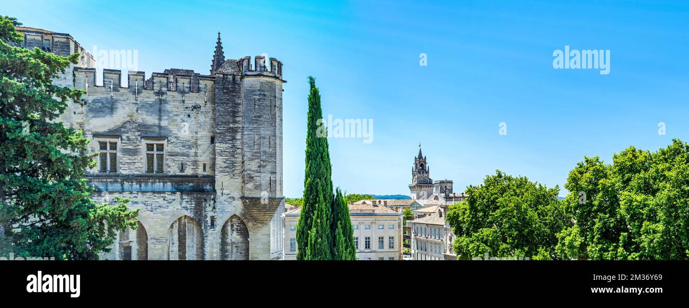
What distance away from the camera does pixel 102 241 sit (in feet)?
58.3

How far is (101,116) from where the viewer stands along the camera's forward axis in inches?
1001

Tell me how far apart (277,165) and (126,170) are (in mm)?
7349

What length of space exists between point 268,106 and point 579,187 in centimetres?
1880

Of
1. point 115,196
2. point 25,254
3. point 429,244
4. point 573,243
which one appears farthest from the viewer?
point 429,244

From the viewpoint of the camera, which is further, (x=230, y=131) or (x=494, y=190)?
(x=494, y=190)

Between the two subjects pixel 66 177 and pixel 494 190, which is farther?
pixel 494 190

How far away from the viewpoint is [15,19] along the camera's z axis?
18.1 metres

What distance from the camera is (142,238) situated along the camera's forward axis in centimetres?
2589

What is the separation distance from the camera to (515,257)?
36594 mm

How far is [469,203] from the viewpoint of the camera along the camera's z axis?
136 ft

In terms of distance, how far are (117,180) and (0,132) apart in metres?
9.06

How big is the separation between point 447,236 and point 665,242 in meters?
43.8

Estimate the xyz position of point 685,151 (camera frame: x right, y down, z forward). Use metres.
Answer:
(18.43, -0.13, 28.42)

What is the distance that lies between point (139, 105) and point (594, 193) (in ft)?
83.2

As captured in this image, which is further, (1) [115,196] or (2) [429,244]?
(2) [429,244]

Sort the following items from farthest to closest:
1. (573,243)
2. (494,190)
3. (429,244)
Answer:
(429,244), (494,190), (573,243)

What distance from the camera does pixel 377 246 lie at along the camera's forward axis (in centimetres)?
7006

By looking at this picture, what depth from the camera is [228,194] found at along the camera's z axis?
2662 cm

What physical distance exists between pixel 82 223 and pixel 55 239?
3.04 feet

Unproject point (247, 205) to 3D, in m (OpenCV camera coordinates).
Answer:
(-4.88, 2.61, 26.56)

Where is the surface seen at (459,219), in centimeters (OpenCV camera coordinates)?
(935, 529, 4284)
